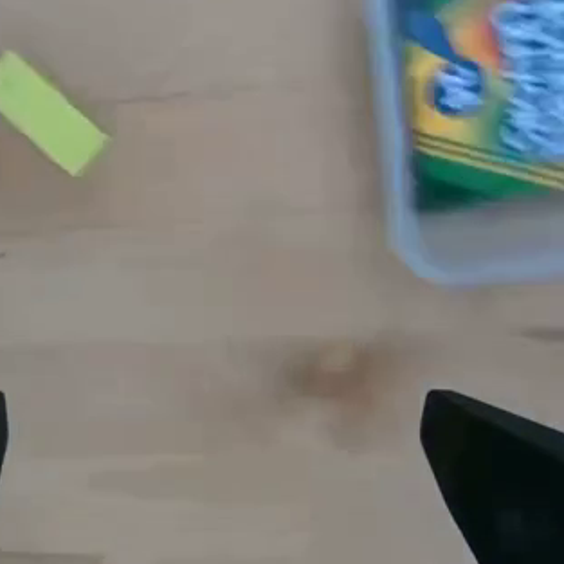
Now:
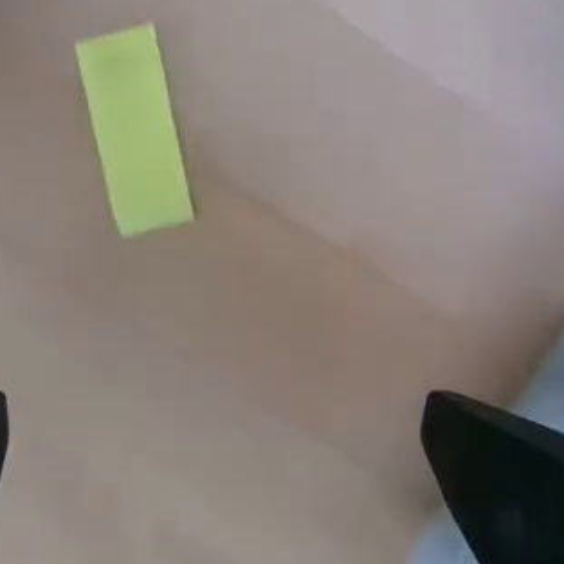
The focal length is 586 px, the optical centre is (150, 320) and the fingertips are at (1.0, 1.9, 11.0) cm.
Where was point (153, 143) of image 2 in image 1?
[55, 111]
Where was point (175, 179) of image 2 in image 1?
[82, 123]
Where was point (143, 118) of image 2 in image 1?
[40, 101]
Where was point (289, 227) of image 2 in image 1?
[165, 100]
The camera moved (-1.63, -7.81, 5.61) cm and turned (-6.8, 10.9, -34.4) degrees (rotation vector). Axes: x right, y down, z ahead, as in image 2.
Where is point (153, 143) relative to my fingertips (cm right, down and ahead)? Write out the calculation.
Same point in image 1: (55, 111)
Lens distortion: small
Without the rotation = (55, 111) rotated by (6.8, -10.9, 34.4) degrees = (105, -28)
Shift in y = -28 − 143 = -171 px
Pixels from centre = -28 − 320 = -348 px
Depth = (focal length × move down − pixels from centre × move ahead) / shift = (586 × (-7.81) − (-348) × 5.61) / (-171) = (-4576.66 − (-1952.28)) / (-171) = -2624.38 / (-171) = 15.3 cm
Right of the camera = (x − centre x) × depth / focal length = (153 − 150) × 15.3 / 586 = 0.1 cm
Down from the camera = (y − centre y) × depth / focal length = (143 − 320) × 15.3 / 586 = -4.6 cm
Offset = (right, down, depth) − fingertips = (0.1, -4.6, 15.3) − (1.0, 1.9, 11.0) = (-0.9, -6.5, 4.3) cm
Between the fingers? no
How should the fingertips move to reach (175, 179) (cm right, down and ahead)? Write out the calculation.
Same point in image 1: (82, 123)
Lens distortion: small
Without the rotation = (82, 123) rotated by (6.8, -10.9, 34.4) degrees = (122, 3)
Shift in y = 3 − 179 = -176 px
Pixels from centre = 3 − 320 = -317 px
Depth = (focal length × move down − pixels from centre × move ahead) / shift = (586 × (-7.81) − (-317) × 5.61) / (-176) = (-4576.66 − (-1778.37)) / (-176) = -2798.29 / (-176) = 15.9 cm
Right of the camera = (x − centre x) × depth / focal length = (175 − 150) × 15.9 / 586 = 0.7 cm
Down from the camera = (y − centre y) × depth / focal length = (179 − 320) × 15.9 / 586 = -3.8 cm
Offset = (right, down, depth) − fingertips = (0.7, -3.8, 15.9) − (1.0, 1.9, 11.0) = (-0.3, -5.7, 4.9) cm
Between the fingers? no
